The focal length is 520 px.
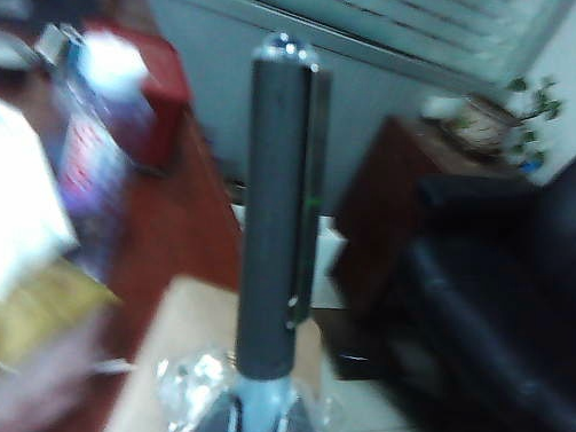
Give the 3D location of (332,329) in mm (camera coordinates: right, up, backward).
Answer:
(137, -347, -1597)

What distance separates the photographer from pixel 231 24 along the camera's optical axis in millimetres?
1324

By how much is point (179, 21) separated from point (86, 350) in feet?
3.759

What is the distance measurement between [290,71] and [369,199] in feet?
5.219

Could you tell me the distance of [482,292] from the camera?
1122 millimetres

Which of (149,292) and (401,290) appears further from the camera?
(401,290)

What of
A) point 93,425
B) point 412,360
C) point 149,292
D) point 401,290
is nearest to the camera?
point 93,425

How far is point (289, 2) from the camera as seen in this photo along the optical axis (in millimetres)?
1370

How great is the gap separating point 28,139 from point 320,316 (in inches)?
56.07

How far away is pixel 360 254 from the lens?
5.437ft

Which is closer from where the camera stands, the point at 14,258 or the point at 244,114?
the point at 14,258

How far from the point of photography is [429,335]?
43.32 inches

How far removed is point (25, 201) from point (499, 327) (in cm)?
98.4

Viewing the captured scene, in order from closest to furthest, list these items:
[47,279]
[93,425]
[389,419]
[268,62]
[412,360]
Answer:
[268,62]
[47,279]
[93,425]
[389,419]
[412,360]

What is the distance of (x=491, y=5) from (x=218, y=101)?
88.6 cm

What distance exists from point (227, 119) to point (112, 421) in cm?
131.2

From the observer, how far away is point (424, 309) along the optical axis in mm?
1107

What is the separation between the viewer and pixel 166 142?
0.530 m

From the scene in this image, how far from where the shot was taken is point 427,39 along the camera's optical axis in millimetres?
1562

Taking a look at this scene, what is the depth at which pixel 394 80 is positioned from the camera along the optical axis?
157.2 cm

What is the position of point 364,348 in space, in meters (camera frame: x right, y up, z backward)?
(0.232, -0.402, -1.577)

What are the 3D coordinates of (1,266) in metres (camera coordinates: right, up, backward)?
(-0.134, -0.023, -0.250)

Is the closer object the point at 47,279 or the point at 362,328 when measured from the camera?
the point at 47,279
